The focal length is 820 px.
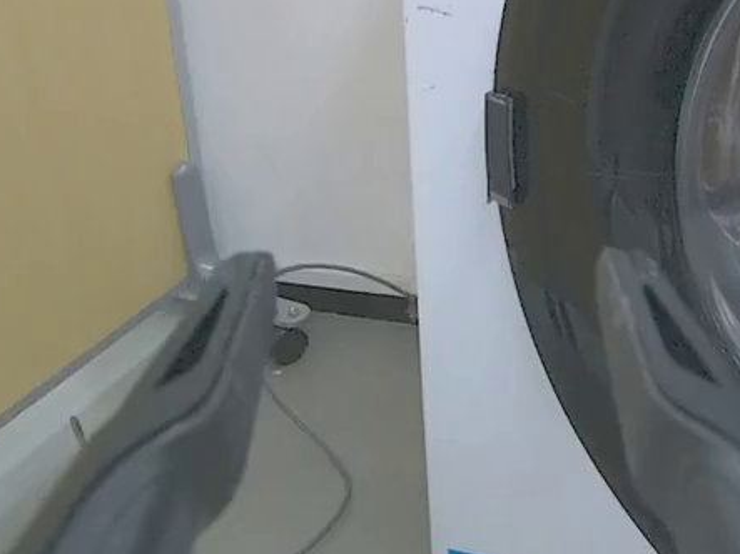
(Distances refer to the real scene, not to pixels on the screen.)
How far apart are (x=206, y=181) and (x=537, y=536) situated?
808mm

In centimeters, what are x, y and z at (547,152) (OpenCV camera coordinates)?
(9.2, -6.5, 42.0)

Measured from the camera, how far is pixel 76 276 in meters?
1.034

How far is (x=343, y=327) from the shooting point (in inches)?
48.79

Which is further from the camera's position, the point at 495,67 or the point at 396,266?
the point at 396,266

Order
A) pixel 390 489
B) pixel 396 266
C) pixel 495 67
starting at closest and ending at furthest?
pixel 495 67, pixel 390 489, pixel 396 266

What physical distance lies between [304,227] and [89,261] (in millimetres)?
298

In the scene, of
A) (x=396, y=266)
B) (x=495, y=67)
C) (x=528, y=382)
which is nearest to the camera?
(x=495, y=67)

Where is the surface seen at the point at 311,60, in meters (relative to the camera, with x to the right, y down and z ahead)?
(-0.078, -0.285, 1.074)

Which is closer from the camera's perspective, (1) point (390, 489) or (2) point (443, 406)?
(2) point (443, 406)

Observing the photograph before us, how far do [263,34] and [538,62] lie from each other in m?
0.752

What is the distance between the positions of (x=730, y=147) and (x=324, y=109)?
73.2 cm

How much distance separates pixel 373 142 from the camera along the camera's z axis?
1095 mm

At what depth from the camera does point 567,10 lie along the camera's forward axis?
38.4 centimetres

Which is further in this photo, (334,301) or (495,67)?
(334,301)

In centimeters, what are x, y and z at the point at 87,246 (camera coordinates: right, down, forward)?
(-34.8, -3.9, 104.6)

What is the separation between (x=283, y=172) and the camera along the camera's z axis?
1.172 m

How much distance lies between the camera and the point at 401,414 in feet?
3.372

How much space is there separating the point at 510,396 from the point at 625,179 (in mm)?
176

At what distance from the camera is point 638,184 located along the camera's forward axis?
43.0 cm

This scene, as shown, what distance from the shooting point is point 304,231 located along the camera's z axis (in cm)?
120.3

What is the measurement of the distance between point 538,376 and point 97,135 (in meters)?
0.707

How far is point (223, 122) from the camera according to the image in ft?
3.837
